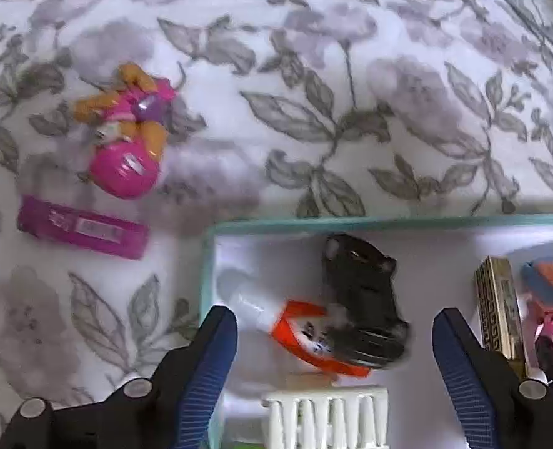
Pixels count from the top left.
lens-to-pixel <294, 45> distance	23.4 cm
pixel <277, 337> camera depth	17.4 cm
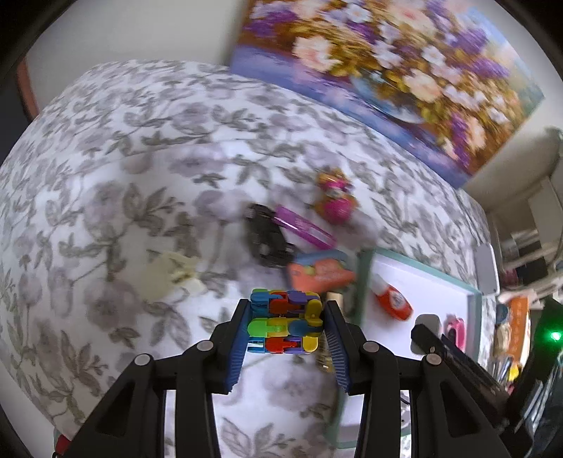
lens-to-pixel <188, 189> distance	22.0 cm
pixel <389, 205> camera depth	29.5 cm
